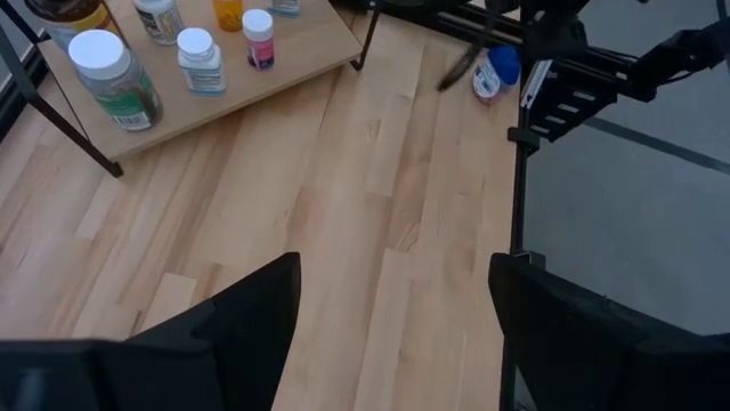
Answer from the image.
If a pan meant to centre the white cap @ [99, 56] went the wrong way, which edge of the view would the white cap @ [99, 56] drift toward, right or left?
Left.
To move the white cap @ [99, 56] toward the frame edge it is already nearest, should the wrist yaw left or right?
Right.
